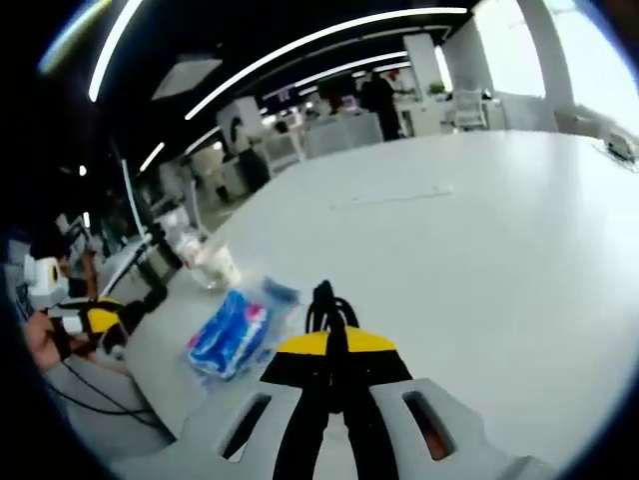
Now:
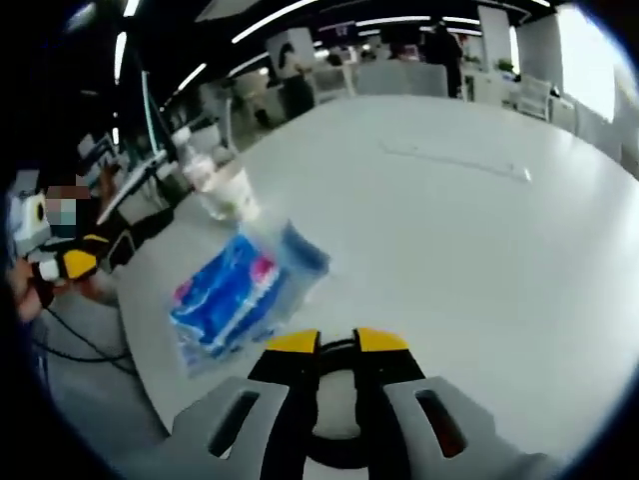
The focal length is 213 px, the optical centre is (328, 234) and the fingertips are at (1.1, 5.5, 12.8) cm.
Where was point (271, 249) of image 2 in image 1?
[257, 297]
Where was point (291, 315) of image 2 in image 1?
[282, 337]
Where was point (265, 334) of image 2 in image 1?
[265, 354]
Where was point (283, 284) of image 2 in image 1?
[271, 318]
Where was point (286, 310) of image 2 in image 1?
[277, 335]
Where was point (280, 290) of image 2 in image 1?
[270, 322]
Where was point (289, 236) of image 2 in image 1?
[268, 286]
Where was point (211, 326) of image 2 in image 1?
[222, 359]
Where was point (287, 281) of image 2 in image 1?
[274, 315]
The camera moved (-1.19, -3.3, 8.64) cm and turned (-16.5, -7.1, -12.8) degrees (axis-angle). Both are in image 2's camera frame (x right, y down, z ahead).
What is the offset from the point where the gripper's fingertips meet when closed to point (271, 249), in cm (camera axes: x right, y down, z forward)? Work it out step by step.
Match in image 1: (257, 297)
Lens distortion: too large to triangulate
Depth ≈ 24.8 cm
Right of the camera ≈ -6.8 cm
Down from the camera ≈ 1.7 cm
Offset = (right, down, depth) - fingertips = (-6.8, 1.7, 24.8) - (1.1, 5.5, 12.8) = (-7.9, -3.8, 12.0) cm
Between the fingers? no
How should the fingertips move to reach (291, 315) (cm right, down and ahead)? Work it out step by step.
Match in image 1: (282, 337)
Lens distortion: too large to triangulate
Depth ≈ 18.1 cm
Right of the camera ≈ -3.4 cm
Down from the camera ≈ 7.3 cm
Offset = (right, down, depth) - fingertips = (-3.4, 7.3, 18.1) - (1.1, 5.5, 12.8) = (-4.5, 1.8, 5.3) cm
Between the fingers? no
